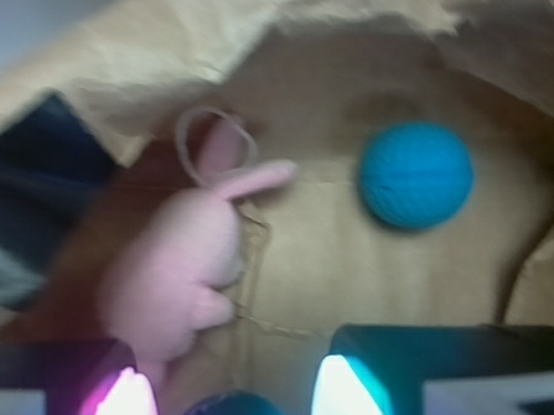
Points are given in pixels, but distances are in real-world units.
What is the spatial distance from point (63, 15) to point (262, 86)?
0.343 feet

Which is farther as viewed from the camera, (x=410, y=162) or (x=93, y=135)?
(x=410, y=162)

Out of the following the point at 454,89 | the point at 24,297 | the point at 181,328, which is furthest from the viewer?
the point at 454,89

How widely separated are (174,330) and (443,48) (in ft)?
0.421

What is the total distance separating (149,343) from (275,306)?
0.185 ft

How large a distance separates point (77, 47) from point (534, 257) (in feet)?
0.548

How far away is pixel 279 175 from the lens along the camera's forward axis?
148 mm

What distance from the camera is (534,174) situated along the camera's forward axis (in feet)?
0.623

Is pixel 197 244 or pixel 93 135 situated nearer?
pixel 93 135

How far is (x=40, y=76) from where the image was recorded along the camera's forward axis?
72mm

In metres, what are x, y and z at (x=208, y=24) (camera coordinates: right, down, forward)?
(-0.013, -0.036, 0.080)

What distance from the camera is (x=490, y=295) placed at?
18.1 centimetres

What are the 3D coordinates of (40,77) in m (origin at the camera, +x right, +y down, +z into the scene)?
(-0.045, -0.025, 0.072)

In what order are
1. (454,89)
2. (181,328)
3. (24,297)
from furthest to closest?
(454,89) > (181,328) > (24,297)

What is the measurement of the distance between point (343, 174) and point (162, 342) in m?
0.101

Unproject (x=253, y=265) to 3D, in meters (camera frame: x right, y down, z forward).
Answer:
(-0.009, 0.024, 0.167)

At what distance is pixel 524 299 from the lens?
0.176 metres

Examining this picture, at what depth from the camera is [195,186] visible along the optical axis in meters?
0.152

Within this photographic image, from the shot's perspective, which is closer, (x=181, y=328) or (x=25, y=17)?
(x=181, y=328)

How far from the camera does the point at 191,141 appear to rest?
0.153m

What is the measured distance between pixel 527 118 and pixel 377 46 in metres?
0.078

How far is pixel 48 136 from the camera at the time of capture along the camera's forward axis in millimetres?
74

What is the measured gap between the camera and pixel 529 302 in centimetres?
17.7
